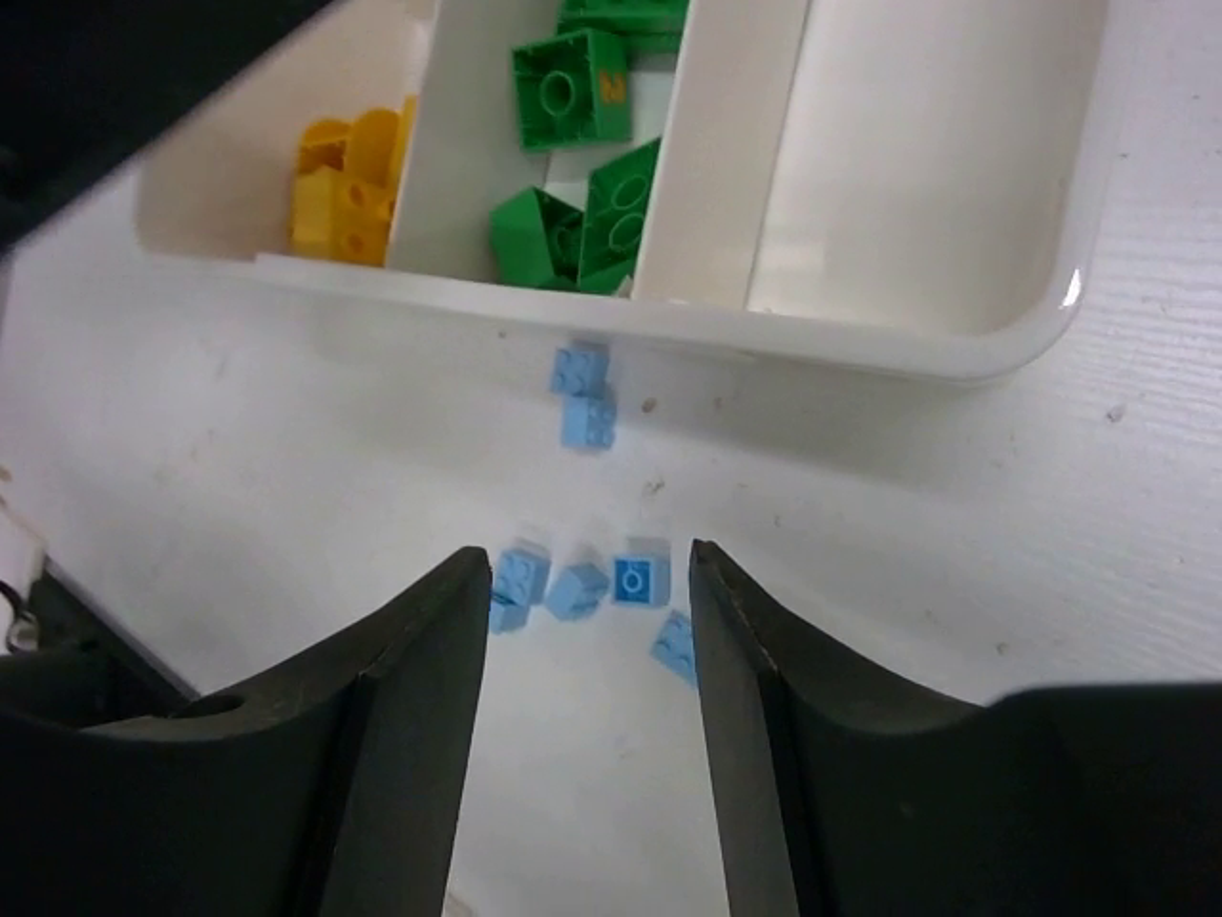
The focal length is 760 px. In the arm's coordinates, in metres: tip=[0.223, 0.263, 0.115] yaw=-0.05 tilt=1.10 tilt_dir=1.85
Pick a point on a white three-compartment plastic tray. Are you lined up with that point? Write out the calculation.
White three-compartment plastic tray: pixel (881, 186)
Going straight down, the gripper lands at: (763, 561)
Gap right in the image ≈ 0.042 m
Gap up in the image ≈ 0.102 m
Image right, in the arm's axes = (cos(yaw), sin(yaw)) = (cos(-0.05), sin(-0.05)) = (0.999, -0.050)
Image up, in the arm's axes = (-sin(yaw), cos(yaw)) = (0.050, 0.999)
Move = gap right × image right + gap up × image up = 0.042 × (0.999, -0.050) + 0.102 × (0.050, 0.999) = (0.047, 0.100) m
Goal = tip + move = (0.223, 0.263) + (0.047, 0.100) = (0.270, 0.363) m
Distance to move = √(0.047² + 0.100²) = 0.110 m
Lined up (within 0.02 m)? 0.110 ≥ 0.02, so no
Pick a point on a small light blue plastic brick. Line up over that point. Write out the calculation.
Small light blue plastic brick: pixel (575, 597)
Going straight down, the gripper lands at: (763, 561)
Gap right in the image ≈ -0.061 m
Gap up in the image ≈ -0.011 m
Image right, in the arm's axes = (cos(yaw), sin(yaw)) = (cos(-0.05), sin(-0.05)) = (0.999, -0.050)
Image up, in the arm's axes = (-sin(yaw), cos(yaw)) = (0.050, 0.999)
Move = gap right × image right + gap up × image up = -0.061 × (0.999, -0.050) + (-0.011) × (0.050, 0.999) = (-0.061, -0.008) m
Goal = tip + move = (0.223, 0.263) + (-0.061, -0.008) = (0.162, 0.255) m
Distance to move = √((-0.061)² + (-0.008)²) = 0.062 m
Lined up already (within 0.02 m)? 0.062 ≥ 0.02, so no
